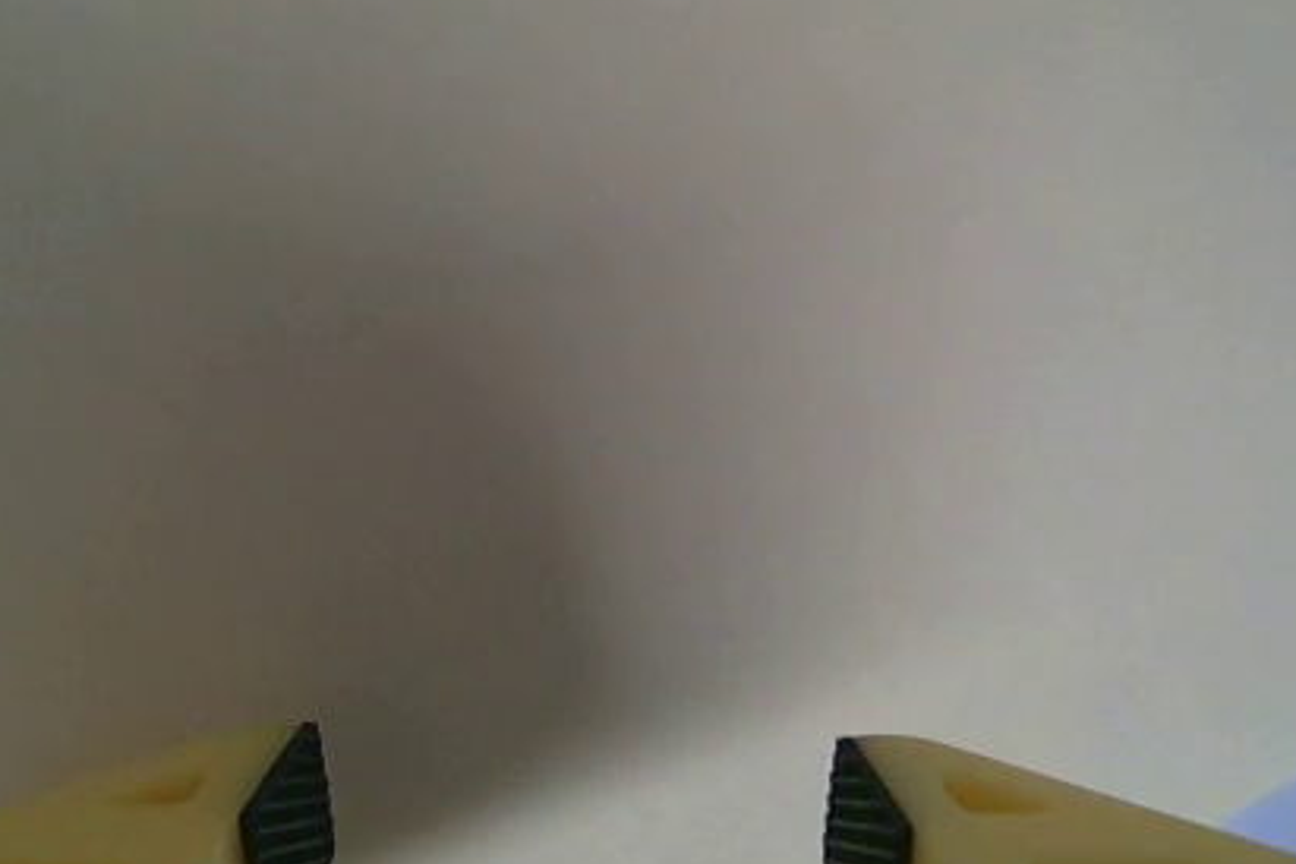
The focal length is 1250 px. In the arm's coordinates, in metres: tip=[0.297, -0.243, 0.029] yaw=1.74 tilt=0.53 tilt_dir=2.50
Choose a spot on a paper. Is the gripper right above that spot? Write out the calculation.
Paper: pixel (591, 203)
Where the gripper would land: (514, 720)
Gap right in the image ≈ 0.006 m
Gap up in the image ≈ 0.045 m
Image right, in the arm's axes = (cos(yaw), sin(yaw)) = (cos(1.74), sin(1.74)) = (-0.168, 0.986)
Image up, in the arm's axes = (-sin(yaw), cos(yaw)) = (-0.986, -0.168)
Move = gap right * image right + gap up * image up = 0.006 * (-0.168, 0.986) + 0.045 * (-0.986, -0.168) = (-0.045, -0.002) m
Target = tip + move = (0.297, -0.243) + (-0.045, -0.002) = (0.252, -0.245) m
Distance to move = sqrt((-0.045)^2 + (-0.002)^2) = 0.045 m
Lined up (within 0.02 m)? 0.045 >= 0.02, so no
